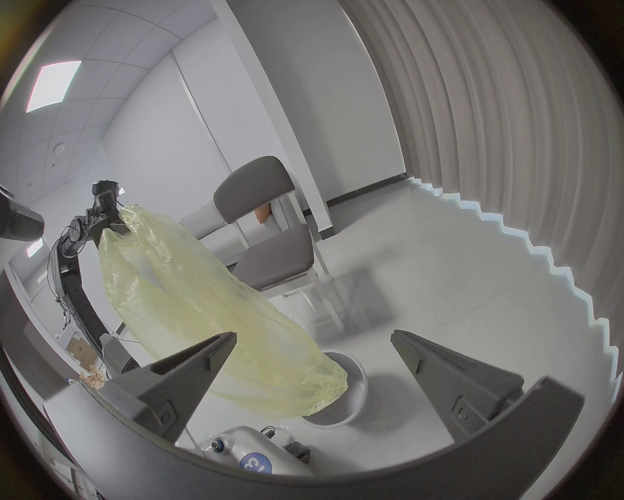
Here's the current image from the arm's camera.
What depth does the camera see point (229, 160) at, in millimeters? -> Depth: 1821 mm.
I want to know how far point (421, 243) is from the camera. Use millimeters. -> Maybe 964 mm.
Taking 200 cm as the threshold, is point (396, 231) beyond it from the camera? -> No
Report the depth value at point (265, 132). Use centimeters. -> 166.3 cm.
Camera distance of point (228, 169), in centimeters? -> Its depth is about 187.4 cm.
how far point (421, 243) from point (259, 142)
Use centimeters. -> Estimated: 193.8 cm.
